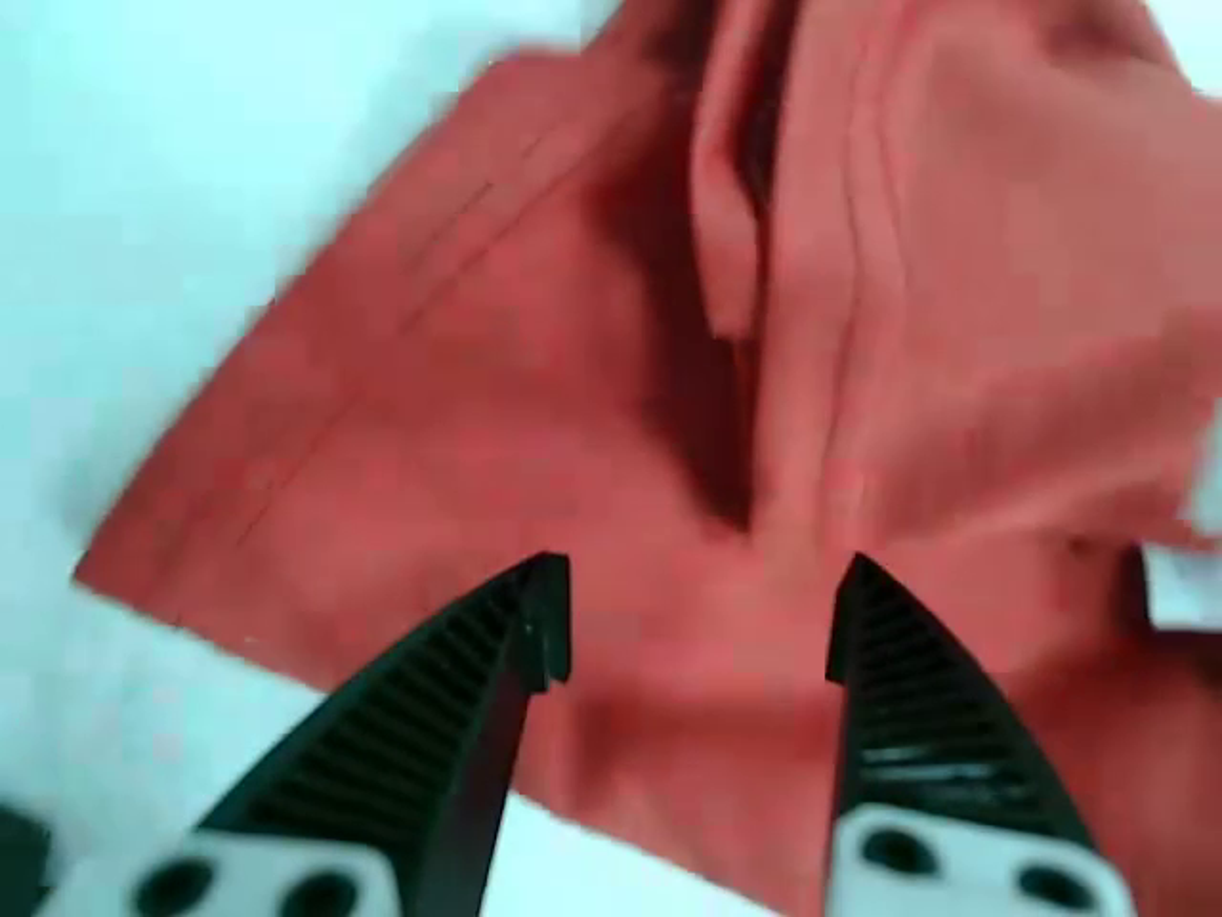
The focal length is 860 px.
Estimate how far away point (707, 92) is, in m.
0.13
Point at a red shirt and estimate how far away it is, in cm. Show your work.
Location: (917, 287)
Edge pixels: (146, 458), (1200, 458)
Size in the image = 1200 - 146 = 1054 px
Actual size ≈ 18.6 cm
Distance from the camera = focal length × actual size / size in the image = 860 × 18.6 / 1054 = 15.2 cm
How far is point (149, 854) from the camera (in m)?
0.07
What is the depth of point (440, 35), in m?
0.13
